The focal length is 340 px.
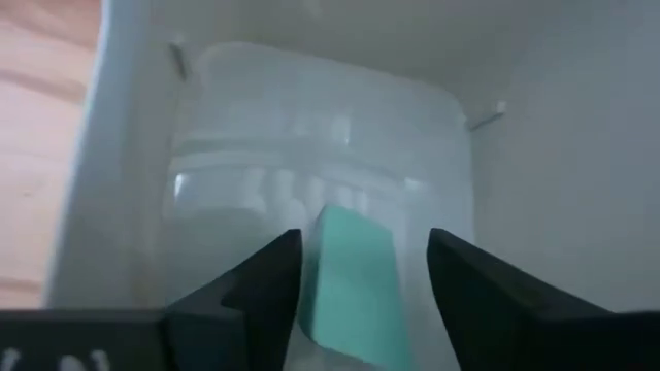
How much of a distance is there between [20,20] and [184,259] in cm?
10.2

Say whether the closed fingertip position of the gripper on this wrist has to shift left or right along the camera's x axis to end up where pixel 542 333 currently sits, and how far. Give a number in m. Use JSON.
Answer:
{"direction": "right", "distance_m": 0.024}

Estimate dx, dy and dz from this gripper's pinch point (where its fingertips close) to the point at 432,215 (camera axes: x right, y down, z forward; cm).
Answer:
(3.3, -0.6, 4.0)

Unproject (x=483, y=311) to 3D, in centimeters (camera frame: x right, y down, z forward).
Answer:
(3.3, 2.7, 7.4)

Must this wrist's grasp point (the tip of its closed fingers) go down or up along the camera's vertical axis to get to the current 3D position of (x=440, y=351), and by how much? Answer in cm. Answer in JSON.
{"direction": "down", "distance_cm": 4.9}

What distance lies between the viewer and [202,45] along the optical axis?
13.3 centimetres

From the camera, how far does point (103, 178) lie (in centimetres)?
7.2

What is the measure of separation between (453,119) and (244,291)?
131 millimetres

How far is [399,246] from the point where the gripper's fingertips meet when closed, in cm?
3.7

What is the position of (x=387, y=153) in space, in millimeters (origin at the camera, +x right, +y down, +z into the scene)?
(23, -15, 148)

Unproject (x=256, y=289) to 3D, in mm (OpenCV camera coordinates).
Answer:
(-16, 20, 67)

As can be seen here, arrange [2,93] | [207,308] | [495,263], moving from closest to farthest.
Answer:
[207,308]
[495,263]
[2,93]

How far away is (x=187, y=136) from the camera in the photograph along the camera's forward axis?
125mm

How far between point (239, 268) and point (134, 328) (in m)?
0.04

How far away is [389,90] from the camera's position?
15.4 centimetres

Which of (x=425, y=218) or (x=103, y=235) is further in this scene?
(x=425, y=218)

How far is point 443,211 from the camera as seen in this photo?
15.1 centimetres

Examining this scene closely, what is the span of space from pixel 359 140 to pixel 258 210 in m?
0.05

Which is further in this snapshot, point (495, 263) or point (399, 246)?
point (399, 246)

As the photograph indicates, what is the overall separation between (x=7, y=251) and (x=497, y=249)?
0.17 meters

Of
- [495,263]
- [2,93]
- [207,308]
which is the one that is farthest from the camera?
[2,93]

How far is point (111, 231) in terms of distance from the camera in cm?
7.9

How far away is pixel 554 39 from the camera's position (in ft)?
0.40

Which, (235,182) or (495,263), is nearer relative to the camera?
(495,263)

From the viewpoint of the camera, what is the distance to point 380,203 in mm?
143

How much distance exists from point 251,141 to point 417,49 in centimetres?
7.8

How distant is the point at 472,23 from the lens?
0.12 meters
